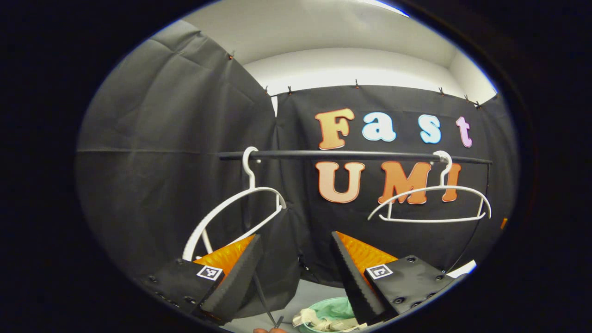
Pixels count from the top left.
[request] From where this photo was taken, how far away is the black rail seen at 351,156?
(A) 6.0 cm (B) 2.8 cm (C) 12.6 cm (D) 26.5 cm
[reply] D
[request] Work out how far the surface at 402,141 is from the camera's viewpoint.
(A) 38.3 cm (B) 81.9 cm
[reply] B
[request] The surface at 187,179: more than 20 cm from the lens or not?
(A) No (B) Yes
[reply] B
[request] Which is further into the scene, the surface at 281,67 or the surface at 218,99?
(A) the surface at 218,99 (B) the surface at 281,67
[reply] B
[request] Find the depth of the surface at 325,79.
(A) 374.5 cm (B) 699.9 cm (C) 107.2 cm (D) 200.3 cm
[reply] C
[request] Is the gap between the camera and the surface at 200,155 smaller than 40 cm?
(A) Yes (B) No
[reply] B
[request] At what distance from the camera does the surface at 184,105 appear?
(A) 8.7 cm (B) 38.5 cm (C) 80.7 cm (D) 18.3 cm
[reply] B
